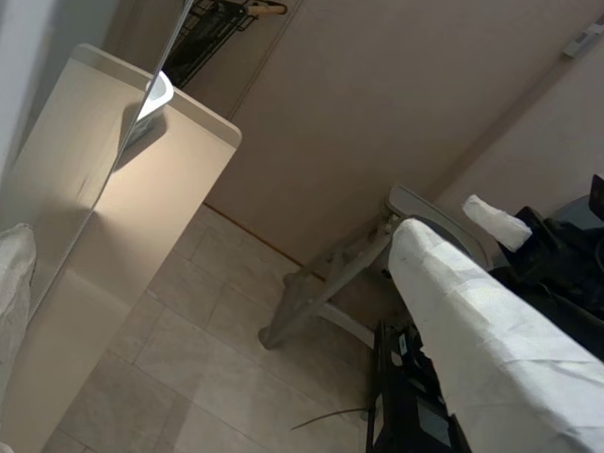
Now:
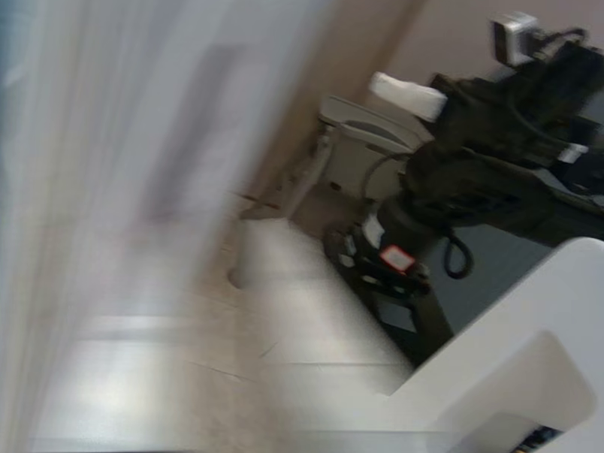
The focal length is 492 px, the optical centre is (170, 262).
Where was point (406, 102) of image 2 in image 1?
[493, 228]
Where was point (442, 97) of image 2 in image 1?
[527, 231]
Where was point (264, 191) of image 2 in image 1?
[312, 259]
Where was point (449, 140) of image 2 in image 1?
[527, 273]
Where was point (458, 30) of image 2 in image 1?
[544, 155]
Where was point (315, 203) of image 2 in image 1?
[363, 286]
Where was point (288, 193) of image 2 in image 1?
[338, 268]
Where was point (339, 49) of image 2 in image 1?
[421, 145]
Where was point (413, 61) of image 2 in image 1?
[492, 173]
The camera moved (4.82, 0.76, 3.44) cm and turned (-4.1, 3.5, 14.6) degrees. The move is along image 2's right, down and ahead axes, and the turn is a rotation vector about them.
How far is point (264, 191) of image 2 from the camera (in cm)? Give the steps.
Same point in image 1: (312, 259)
Lens distortion: small
Corrected for the turn = (312, 259) rotated by (4.1, -3.5, -14.6) degrees = (271, 193)
Parallax in x = 271 − 264 = 7 px, too small to triangulate
Estimated depth ≈ 204.7 cm
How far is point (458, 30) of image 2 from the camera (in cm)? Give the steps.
Same point in image 1: (544, 155)
Lens distortion: small
Corrected for the turn = (544, 155) rotated by (4.1, -3.5, -14.6) degrees = (465, 37)
Parallax in x = 465 − 458 = 7 px, too small to triangulate
Estimated depth ≈ 158.0 cm
